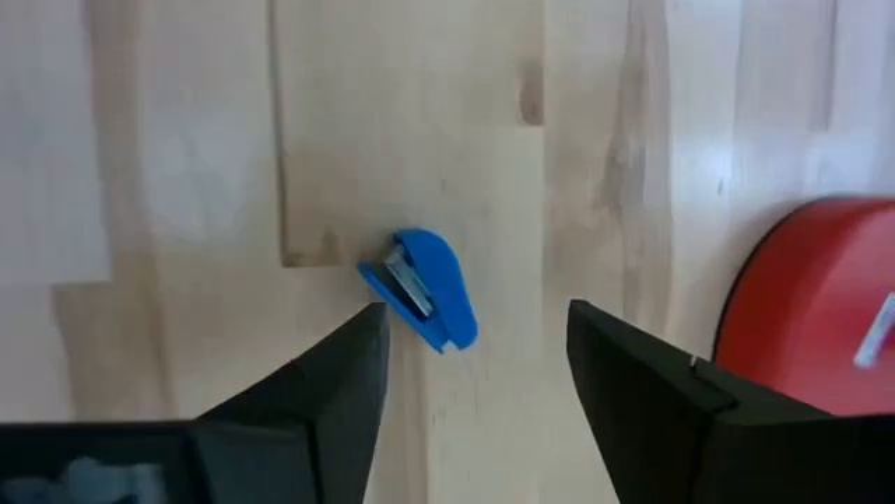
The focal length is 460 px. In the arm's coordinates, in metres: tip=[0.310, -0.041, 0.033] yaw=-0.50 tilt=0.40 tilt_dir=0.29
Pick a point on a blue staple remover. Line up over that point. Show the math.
Blue staple remover: pixel (420, 290)
Going straight down, the gripper lands at: (457, 308)
Offset right in the picture ≈ -0.011 m
Offset up in the picture ≈ 0.005 m
Picture right, in the arm's axes = (cos(yaw), sin(yaw)) = (cos(-0.50), sin(-0.50)) = (0.878, -0.479)
Picture up, in the arm's axes = (-sin(yaw), cos(yaw)) = (0.479, 0.878)
Move = offset right × picture right + offset up × picture up = -0.011 × (0.878, -0.479) + 0.005 × (0.479, 0.878) = (-0.007, 0.010) m
New position = tip + move = (0.310, -0.041) + (-0.007, 0.010) = (0.303, -0.031) m
Distance to move = √((-0.007)² + 0.010²) = 0.012 m
Lined up to begin with (within 0.02 m)? 0.012 < 0.02, so yes
